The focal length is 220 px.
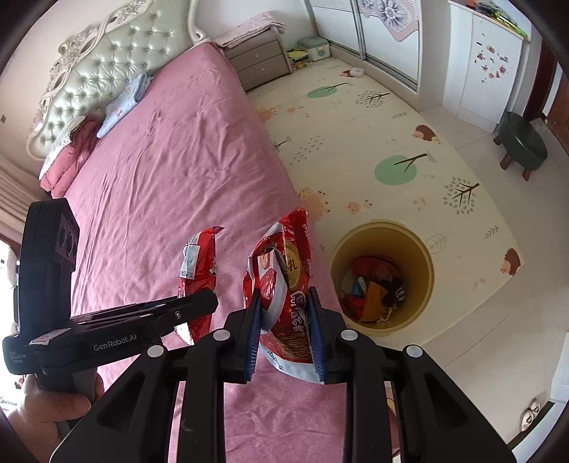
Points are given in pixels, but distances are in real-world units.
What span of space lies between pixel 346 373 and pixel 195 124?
641 mm

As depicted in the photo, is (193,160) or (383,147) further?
(383,147)

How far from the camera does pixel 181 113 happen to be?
58.8 centimetres

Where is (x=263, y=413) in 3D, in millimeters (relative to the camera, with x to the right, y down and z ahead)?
(-26, 229, 220)

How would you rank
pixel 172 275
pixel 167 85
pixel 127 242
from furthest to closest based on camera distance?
1. pixel 167 85
2. pixel 127 242
3. pixel 172 275

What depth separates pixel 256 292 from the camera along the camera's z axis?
0.11 metres

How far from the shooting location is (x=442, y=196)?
73.6 centimetres

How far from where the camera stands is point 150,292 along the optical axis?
35.9 cm

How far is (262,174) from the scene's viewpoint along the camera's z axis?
0.39m

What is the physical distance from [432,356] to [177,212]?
2.971 feet

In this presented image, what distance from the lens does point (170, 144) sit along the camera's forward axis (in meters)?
0.52

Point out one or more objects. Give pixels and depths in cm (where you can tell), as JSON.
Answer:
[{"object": "patterned floor mat", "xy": [373, 142], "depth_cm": 92.3}, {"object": "tufted headboard", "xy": [107, 61]}, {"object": "nightstand", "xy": [260, 64], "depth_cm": 122.4}, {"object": "pink bed", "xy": [171, 171], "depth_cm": 46.8}, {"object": "dark stool", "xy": [523, 146]}, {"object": "crumpled red snack bag", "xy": [285, 281], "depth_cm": 10.8}]

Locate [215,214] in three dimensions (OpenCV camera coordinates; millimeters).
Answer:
(-120, -43, 373)

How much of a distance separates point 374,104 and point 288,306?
132.3cm

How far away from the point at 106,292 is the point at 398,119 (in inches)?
56.14

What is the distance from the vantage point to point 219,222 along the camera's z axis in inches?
14.35

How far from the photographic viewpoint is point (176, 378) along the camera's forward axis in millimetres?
61

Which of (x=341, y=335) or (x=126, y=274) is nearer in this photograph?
(x=341, y=335)
